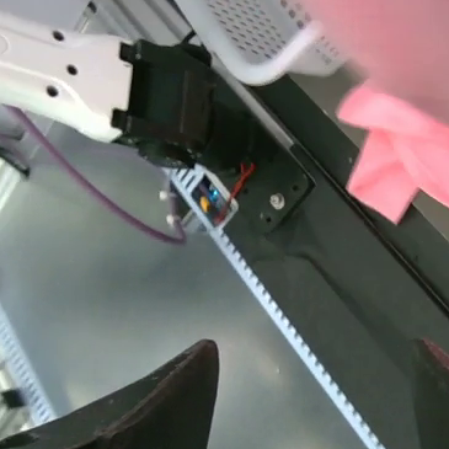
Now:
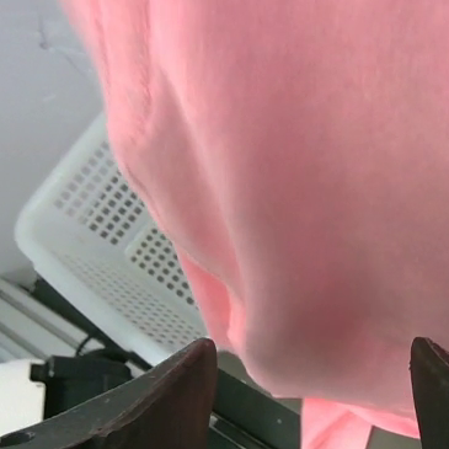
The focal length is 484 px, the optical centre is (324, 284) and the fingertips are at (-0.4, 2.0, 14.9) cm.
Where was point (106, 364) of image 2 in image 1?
[188, 61]
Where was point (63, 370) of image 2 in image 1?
[149, 56]
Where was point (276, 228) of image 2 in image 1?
out of view
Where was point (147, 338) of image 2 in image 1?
[230, 43]
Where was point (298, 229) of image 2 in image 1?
out of view
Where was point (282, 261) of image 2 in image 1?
out of view
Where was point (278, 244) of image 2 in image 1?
out of view
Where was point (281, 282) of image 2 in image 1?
out of view
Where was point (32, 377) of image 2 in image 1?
[121, 55]
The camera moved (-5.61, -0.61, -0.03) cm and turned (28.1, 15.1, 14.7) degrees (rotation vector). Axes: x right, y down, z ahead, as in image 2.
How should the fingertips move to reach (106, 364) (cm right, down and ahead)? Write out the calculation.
Same point in image 1: (188, 61)
Lens distortion: small
With the camera's turn undone = (188, 61) rotated by (-28.1, -15.1, -14.7) degrees = (27, 360)
Disparity in x = 27 - 106 = -79 px
Pixels from centre = 27 - 324 = -297 px
Depth = (focal length * move right - pixels from centre * move ahead) / disparity = (484 * (-5.61) - (-297) * (-0.03)) / (-79) = (-2715.24 - 8.91) / (-79) = -2724.15 / (-79) = 34.5 cm
Right of the camera = (x - centre x) * depth / focal length = (106 - 324) * 34.5 / 484 = -15.5 cm
Down from the camera = (y - centre y) * depth / focal length = (364 - 284) * 34.5 / 484 = 5.7 cm
From the fingertips = (right, down, depth) - fingertips = (-15.5, 5.7, 34.5) - (-0.4, 2.0, 14.9) = (-15.1, 3.7, 19.6) cm
If I closed now, would that point be between the fingertips? no
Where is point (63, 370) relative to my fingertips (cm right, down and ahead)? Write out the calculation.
Same point in image 1: (149, 56)
Lens distortion: small
With the camera's turn undone = (149, 56) rotated by (-28.1, -15.1, -14.7) degrees = (-20, 365)
Disparity in x = -20 - 63 = -83 px
Pixels from centre = -20 - 324 = -344 px
Depth = (focal length * move right - pixels from centre * move ahead) / disparity = (484 * (-5.61) - (-344) * (-0.03)) / (-83) = (-2715.24 - 10.32) / (-83) = -2725.56 / (-83) = 32.8 cm
Right of the camera ≈ -17.9 cm
Down from the camera ≈ 5.9 cm
From the fingertips = (right, down, depth) - fingertips = (-17.9, 5.9, 32.8) - (-0.4, 2.0, 14.9) = (-17.5, 3.9, 17.9) cm
If I closed now, would that point be between the fingertips? no
